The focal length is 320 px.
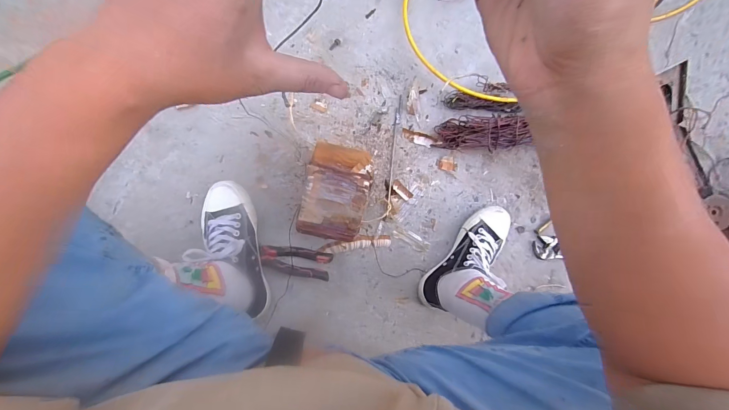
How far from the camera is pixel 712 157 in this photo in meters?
0.826

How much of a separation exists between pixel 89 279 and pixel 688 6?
1.292m

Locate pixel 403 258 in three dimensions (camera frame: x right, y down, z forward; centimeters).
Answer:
(8.2, 11.2, 68.0)

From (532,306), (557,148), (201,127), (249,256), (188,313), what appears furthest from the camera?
(201,127)

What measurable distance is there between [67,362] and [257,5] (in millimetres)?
301

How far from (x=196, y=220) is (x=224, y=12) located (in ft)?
1.724

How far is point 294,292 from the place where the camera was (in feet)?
2.065

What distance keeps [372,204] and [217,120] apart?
341 millimetres

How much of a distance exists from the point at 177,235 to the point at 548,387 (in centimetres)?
61.2

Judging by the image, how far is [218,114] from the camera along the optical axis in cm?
61.9

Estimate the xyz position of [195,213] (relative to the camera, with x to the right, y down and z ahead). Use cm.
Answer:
(-31.7, 1.5, 60.9)

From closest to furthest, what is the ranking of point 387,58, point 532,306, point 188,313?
point 188,313 → point 532,306 → point 387,58

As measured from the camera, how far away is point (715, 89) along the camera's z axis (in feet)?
2.722

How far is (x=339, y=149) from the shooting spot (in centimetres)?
53.9

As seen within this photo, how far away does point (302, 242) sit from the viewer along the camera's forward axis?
0.645m

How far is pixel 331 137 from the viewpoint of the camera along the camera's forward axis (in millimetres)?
661

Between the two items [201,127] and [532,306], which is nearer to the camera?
[532,306]

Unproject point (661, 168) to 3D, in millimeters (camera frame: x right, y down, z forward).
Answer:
(143, -18, 157)

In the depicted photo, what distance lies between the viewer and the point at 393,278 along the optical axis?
675 millimetres

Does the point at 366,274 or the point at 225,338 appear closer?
the point at 225,338

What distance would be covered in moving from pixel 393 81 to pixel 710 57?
0.821 meters

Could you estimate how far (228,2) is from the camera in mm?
161

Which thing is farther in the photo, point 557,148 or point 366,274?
point 366,274
